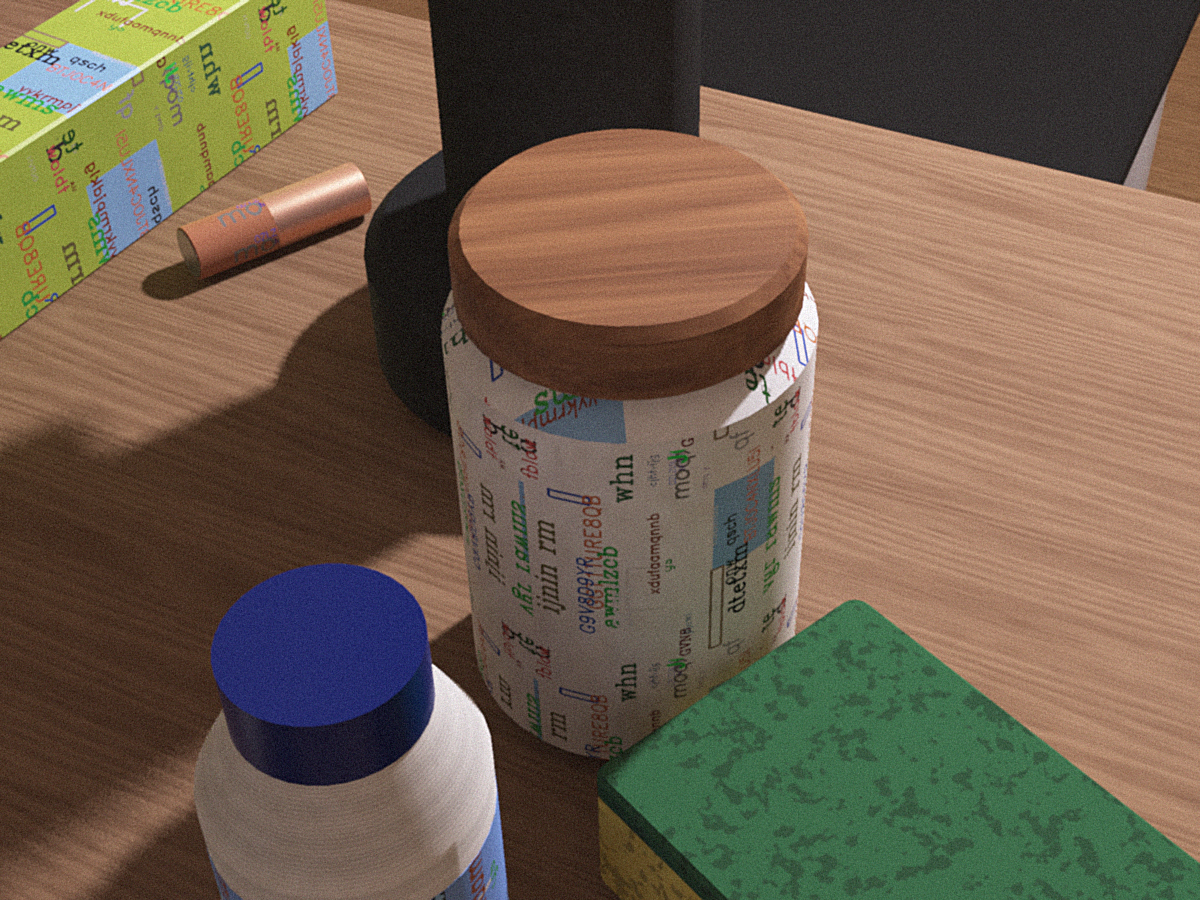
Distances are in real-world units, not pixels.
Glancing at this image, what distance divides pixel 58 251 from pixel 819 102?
2.948 ft

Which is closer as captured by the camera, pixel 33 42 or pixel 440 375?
pixel 440 375

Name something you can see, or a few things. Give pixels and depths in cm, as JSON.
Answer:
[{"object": "battery", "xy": [273, 220], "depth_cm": 46.0}, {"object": "jar", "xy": [628, 426], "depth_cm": 28.2}]

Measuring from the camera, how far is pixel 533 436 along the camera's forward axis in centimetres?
28.6

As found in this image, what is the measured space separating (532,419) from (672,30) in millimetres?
113

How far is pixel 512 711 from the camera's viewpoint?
1.125ft

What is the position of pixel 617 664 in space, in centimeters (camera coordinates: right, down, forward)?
(0.3, 3.8, 31.8)

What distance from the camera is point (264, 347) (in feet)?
1.443

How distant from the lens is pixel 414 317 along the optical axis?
0.394 meters

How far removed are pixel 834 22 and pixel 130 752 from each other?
111.4 centimetres

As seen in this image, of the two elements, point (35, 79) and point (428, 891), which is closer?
point (428, 891)

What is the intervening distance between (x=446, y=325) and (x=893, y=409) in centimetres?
14.9

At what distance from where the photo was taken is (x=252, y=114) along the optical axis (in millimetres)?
496

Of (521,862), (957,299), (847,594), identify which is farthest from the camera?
(957,299)

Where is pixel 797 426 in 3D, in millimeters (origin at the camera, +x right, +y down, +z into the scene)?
(33, -4, 301)

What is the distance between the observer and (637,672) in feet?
1.047

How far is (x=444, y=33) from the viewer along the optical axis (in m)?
0.367

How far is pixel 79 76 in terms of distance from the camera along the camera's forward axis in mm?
450
